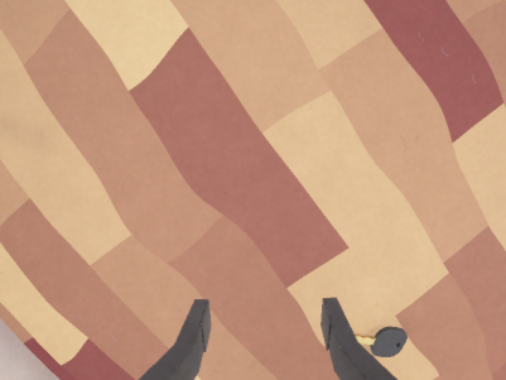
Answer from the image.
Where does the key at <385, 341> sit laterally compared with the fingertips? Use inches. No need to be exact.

right 3 in

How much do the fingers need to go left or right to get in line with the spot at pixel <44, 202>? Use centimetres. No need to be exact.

left 14 cm

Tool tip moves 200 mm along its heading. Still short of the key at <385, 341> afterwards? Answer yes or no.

no

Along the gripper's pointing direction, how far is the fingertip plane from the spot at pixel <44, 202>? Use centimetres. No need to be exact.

8 cm

